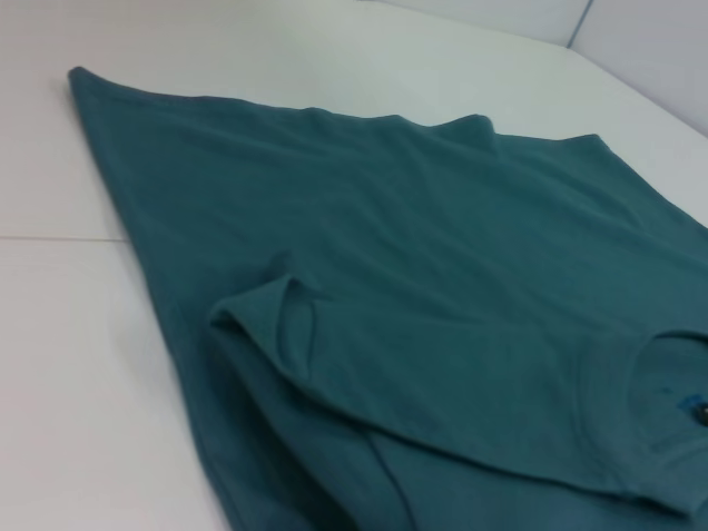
Q: Which has more distance from the camera: the point at column 384, row 212 or the point at column 213, row 279?
A: The point at column 384, row 212
Q: Which has more distance from the camera: the point at column 238, row 111 or the point at column 111, row 146?
A: The point at column 238, row 111
Q: Which has more distance from the camera: the point at column 289, row 128 or the point at column 40, row 278?
A: The point at column 289, row 128
